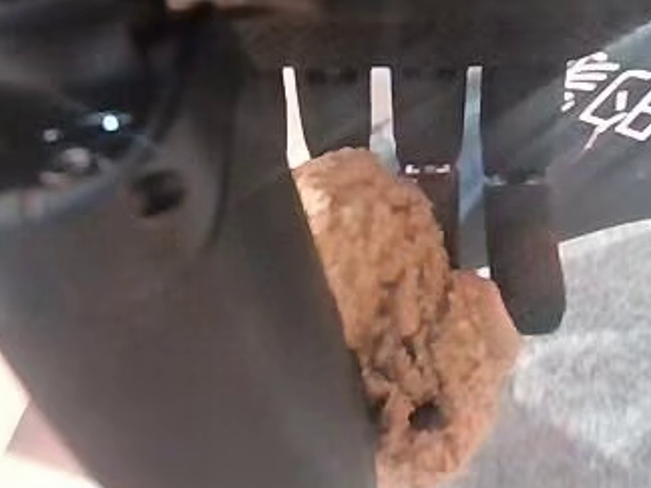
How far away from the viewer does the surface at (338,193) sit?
Its depth is about 9.6 cm.
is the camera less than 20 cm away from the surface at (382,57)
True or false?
True
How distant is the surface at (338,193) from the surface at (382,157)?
The distance is about 2.5 cm.
